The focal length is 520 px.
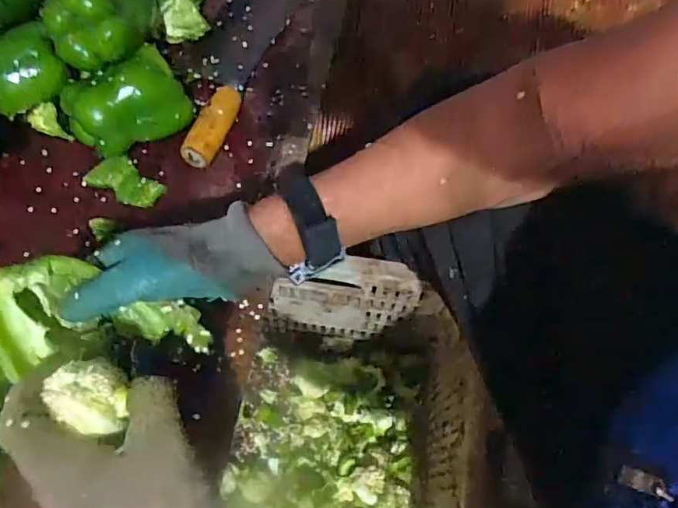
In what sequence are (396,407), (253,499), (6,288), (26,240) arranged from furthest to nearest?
(396,407) → (253,499) → (26,240) → (6,288)

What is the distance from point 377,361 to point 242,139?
14.29 inches

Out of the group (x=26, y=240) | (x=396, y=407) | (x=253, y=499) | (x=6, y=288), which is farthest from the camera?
(x=396, y=407)

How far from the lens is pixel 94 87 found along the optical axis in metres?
0.453

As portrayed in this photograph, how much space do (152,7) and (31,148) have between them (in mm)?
178

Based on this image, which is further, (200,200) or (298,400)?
(298,400)

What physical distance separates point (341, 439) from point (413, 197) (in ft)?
1.440

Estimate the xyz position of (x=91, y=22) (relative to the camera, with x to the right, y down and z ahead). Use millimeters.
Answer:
(-206, -191, 433)

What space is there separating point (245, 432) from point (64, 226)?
38.6cm

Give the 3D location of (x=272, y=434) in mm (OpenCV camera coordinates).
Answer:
(-93, 253, 702)

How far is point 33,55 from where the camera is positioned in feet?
1.447

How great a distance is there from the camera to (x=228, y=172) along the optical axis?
495mm

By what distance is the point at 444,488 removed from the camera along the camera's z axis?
534 millimetres

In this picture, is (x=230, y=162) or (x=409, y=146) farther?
(x=230, y=162)

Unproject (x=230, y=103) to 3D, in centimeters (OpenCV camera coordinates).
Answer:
(-10.4, -14.2, 49.8)

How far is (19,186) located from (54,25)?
148mm

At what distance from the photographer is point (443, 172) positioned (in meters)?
0.327

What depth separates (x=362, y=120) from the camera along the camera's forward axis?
2.302 ft

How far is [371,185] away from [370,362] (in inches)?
17.31

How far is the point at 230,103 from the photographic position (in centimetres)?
49.8

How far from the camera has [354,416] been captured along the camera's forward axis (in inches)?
27.73

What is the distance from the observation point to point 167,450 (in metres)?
0.265
